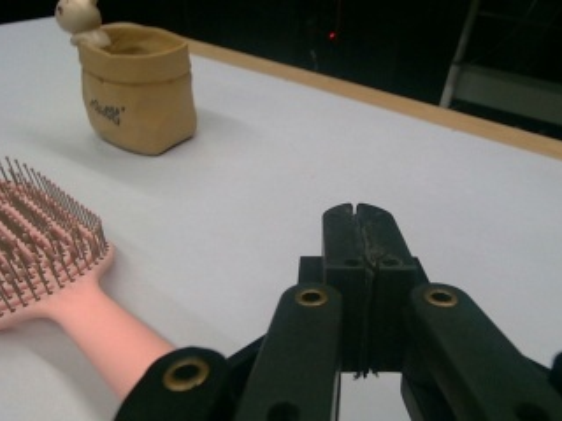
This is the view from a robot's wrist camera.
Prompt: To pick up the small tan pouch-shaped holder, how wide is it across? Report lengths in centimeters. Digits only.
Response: 7.9

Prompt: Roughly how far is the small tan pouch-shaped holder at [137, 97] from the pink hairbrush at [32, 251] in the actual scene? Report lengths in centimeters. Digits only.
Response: 13.0

